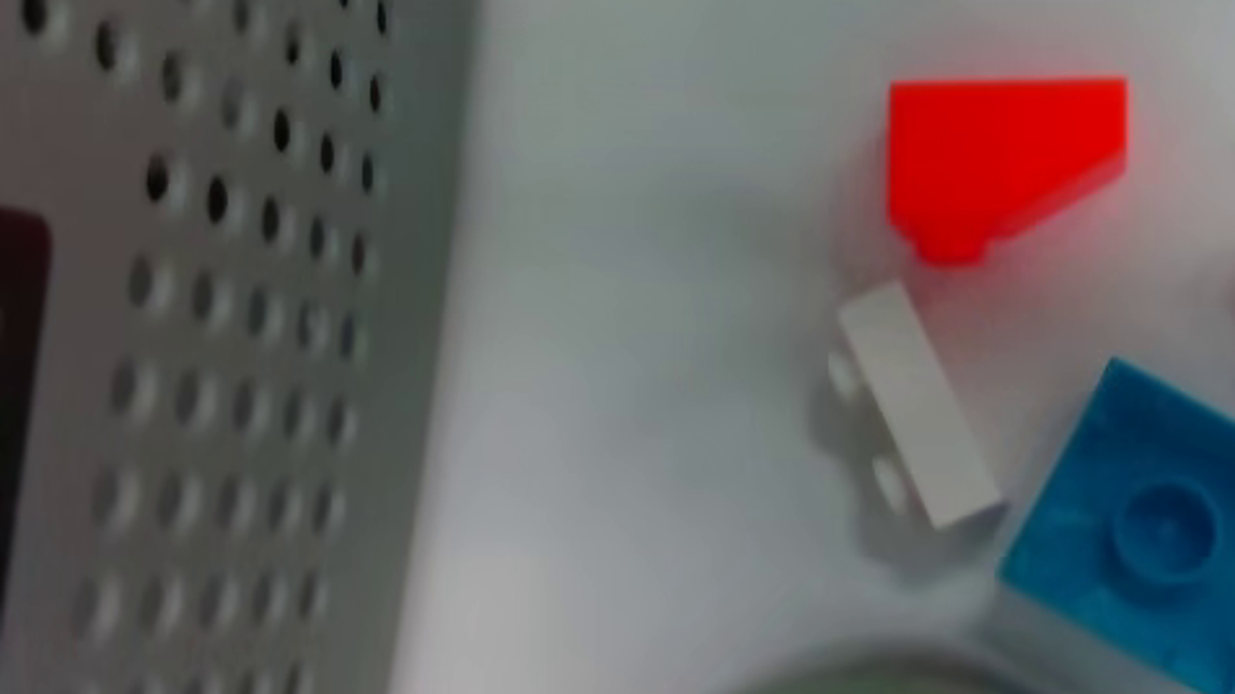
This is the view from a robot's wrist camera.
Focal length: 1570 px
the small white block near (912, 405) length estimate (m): 0.031
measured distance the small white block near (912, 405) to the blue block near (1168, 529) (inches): 1.4
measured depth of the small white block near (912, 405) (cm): 19.9
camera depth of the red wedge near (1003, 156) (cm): 20.2
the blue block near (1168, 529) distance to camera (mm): 195
